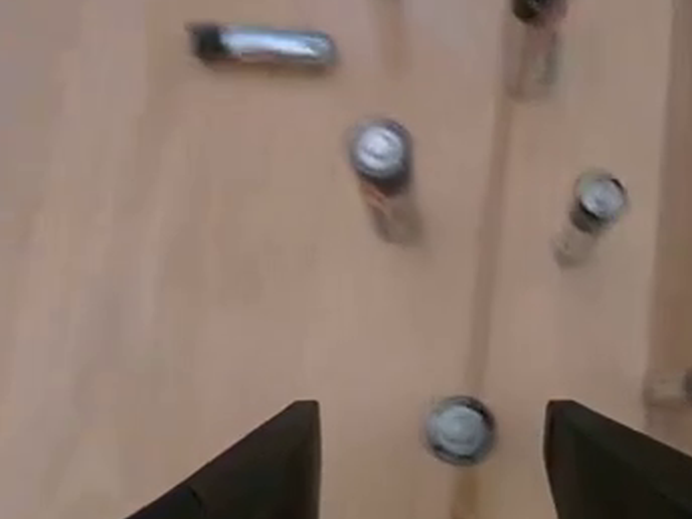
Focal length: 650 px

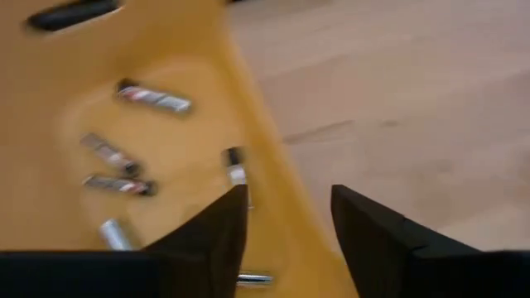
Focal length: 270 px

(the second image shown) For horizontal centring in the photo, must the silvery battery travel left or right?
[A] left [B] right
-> [B]
